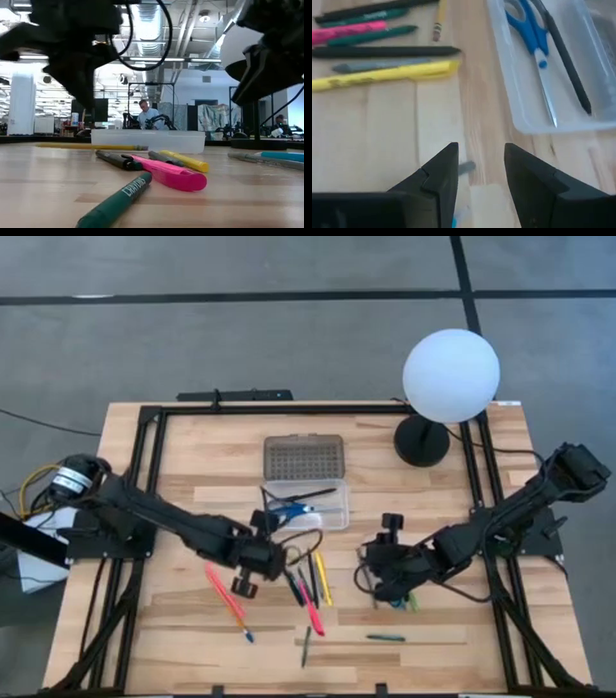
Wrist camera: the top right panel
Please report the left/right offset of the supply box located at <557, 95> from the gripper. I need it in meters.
Right by 0.105 meters
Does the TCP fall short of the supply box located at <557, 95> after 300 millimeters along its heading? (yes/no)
No
